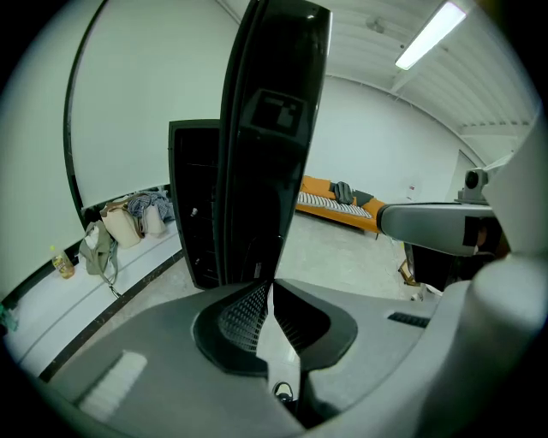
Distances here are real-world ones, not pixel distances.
how far the spot at pixel 366,148 from the spot at pixel 372,129
Tell me briefly.

It's about 39 centimeters.

Measure how far the spot at pixel 178,217 and the spot at pixel 290,123 are from each other. Tell me briefly.

I get 67 centimeters.

Work out how far the spot at pixel 372,129 is from the camera's viewpoint. Tell me briefly.

Around 175 centimeters.

From the viewpoint of this shot, is the spot at pixel 178,217 under 30 centimeters away?

No.

